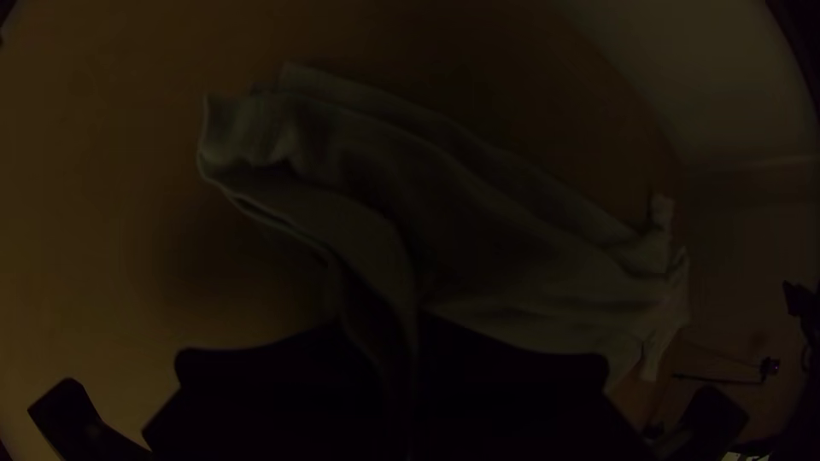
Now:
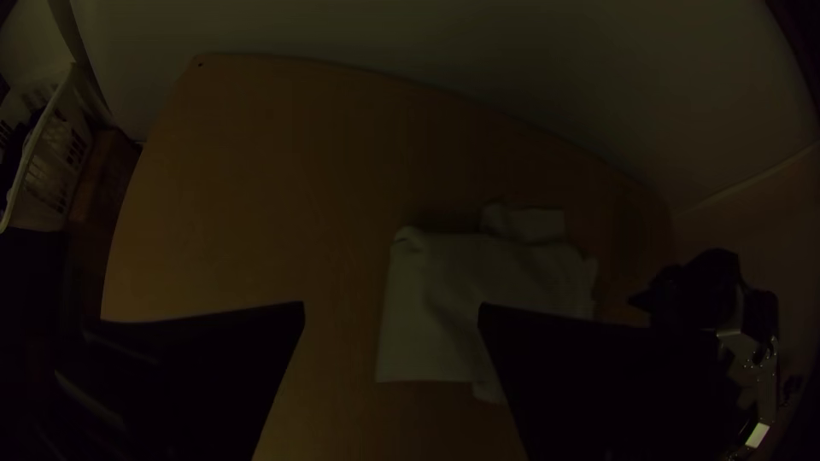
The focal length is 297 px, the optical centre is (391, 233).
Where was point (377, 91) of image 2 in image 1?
out of view
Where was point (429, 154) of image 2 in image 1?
[501, 31]
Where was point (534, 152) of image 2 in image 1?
[609, 71]
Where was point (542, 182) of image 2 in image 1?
[624, 114]
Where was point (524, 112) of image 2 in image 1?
[586, 17]
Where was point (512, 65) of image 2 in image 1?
out of view
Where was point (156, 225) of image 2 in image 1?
out of view
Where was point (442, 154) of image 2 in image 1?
[520, 37]
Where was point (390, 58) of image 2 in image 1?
out of view
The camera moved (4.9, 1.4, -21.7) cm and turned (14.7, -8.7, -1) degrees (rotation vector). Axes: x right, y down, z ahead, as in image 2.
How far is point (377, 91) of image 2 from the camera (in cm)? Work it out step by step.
In image 1: out of view, so can't triangulate
Depth ≈ 39.6 cm
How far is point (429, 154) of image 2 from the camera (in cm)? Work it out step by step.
In image 1: (501, 31)
Lens distortion: too large to triangulate
Depth ≈ 38.6 cm
